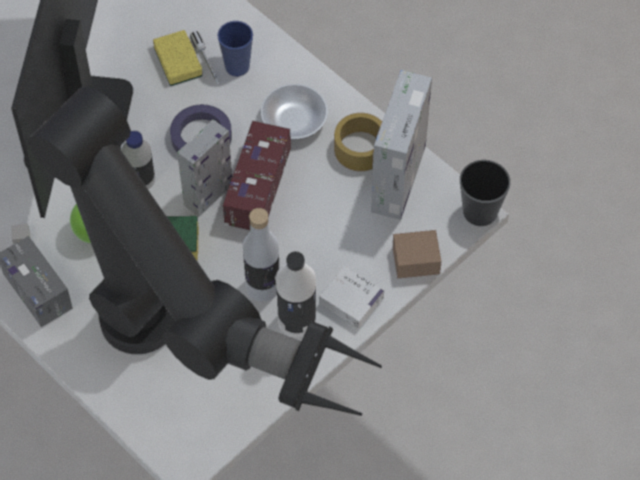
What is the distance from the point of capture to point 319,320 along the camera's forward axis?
114.10 inches

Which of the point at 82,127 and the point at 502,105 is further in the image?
the point at 502,105

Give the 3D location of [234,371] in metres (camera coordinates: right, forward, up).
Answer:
(-0.144, 2.848, -0.221)

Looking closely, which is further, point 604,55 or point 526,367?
point 604,55

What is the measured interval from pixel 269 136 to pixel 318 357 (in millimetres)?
646

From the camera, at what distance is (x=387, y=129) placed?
2.84 metres

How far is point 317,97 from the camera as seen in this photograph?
10.203 ft

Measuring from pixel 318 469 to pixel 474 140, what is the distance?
0.92 m

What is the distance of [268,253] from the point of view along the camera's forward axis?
2793 mm

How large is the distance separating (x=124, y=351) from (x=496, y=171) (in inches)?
28.14

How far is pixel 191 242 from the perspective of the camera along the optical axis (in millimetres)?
2933

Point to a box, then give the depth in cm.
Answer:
(205,167), 290.5 cm

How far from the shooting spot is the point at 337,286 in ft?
9.52

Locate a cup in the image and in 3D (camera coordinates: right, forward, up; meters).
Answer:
(236, 47), at (-0.156, 3.162, 0.359)

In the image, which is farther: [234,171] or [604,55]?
[604,55]

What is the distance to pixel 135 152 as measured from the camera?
2.94 metres

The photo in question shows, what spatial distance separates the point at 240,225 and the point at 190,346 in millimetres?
552

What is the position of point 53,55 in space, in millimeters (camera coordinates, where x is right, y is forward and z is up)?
(-444, 2825, 307)

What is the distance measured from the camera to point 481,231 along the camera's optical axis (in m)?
2.99
